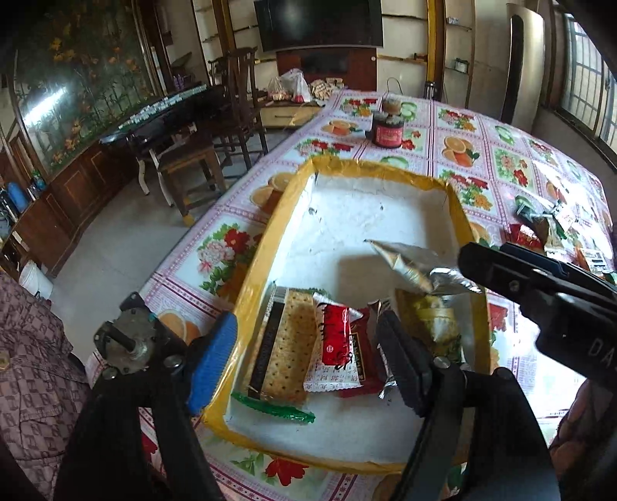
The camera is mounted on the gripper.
### Quick check: how far is the red packet at (338, 333) from the cracker pack at (285, 347)?
They're about 4.0 centimetres apart.

### Need depth of the red packet at (338, 333) from the camera.
It's roughly 14.2 centimetres from the lens.

### depth of pixel (193, 157)
It's roughly 116.1 centimetres from the lens.

### From the camera's point of view, is the cracker pack at (285, 347) or pixel (451, 204) farther away?
Farther: pixel (451, 204)

### Please determine how far apart the yellow-green pack at (436, 320) and the red-labelled jar at (388, 131) are.
Around 33.3 centimetres.

### Please tell me the depth of pixel (165, 335) as seen from the camera.
Pixel (165, 335) sits about 13.1 centimetres away.

### Going by depth from the camera, is the red-labelled jar at (388, 131) the nearer one relative to the dark table at (185, 127)?
yep

